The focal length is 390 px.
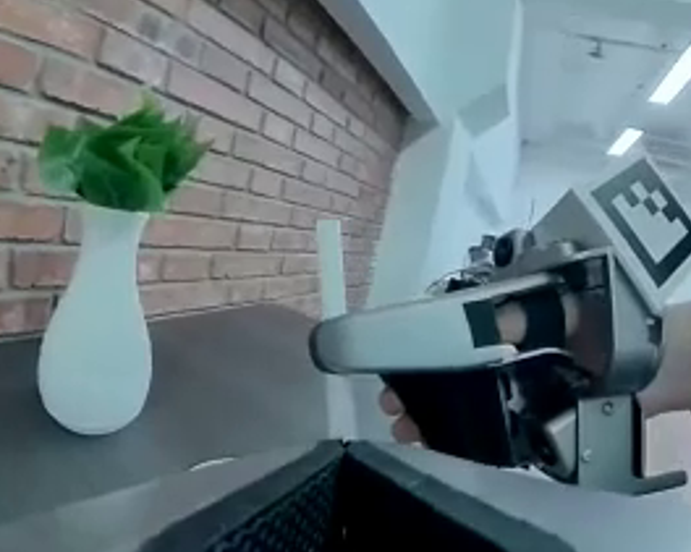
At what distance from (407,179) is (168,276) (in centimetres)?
106.3

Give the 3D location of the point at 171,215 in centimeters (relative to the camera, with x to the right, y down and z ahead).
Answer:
(-28.6, -9.8, 61.3)

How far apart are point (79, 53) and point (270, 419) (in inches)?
19.85

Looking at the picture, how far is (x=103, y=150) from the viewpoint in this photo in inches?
10.22

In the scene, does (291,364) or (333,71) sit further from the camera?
(333,71)

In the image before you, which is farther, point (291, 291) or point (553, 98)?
point (553, 98)

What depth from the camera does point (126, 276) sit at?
1.057 feet

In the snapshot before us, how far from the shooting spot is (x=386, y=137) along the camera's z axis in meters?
1.325

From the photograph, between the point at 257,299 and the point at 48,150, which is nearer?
the point at 48,150

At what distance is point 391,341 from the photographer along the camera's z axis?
6.19 inches

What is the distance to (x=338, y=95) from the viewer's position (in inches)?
38.38

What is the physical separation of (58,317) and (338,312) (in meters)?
0.267

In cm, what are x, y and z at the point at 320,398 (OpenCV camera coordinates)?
(-3.3, 16.4, 51.4)

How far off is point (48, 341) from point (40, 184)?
237 mm

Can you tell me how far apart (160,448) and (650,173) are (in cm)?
41.2

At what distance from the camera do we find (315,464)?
9.6cm

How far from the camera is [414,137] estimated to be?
1.460 m

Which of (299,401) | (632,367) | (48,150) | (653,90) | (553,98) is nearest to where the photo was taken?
(632,367)

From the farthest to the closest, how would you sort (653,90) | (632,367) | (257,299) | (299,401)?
(653,90)
(257,299)
(299,401)
(632,367)

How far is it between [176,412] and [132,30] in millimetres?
498

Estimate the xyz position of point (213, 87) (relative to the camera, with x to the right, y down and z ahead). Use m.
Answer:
(-0.226, -0.320, 0.611)

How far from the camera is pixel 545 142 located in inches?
175.38

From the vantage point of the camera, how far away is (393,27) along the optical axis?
861mm
